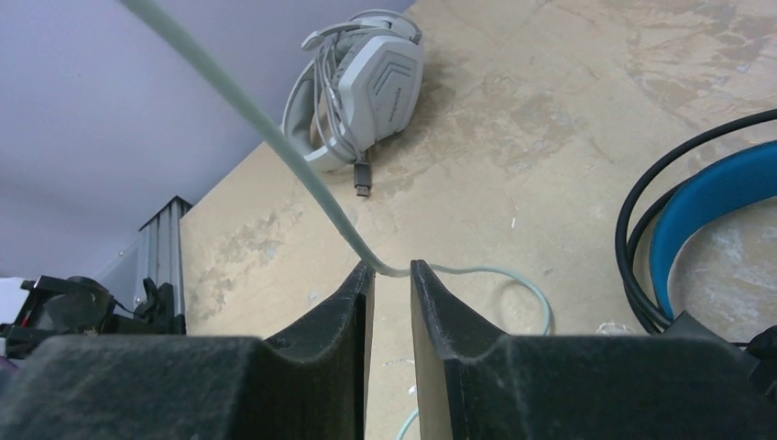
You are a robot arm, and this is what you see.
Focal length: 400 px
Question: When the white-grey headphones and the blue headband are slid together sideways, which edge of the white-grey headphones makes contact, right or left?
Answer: Right.

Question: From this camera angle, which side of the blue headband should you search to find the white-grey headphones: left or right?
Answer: Left.

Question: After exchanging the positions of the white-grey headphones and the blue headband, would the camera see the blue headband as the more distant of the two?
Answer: Yes.

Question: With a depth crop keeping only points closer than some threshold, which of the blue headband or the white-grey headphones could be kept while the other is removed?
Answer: The blue headband.

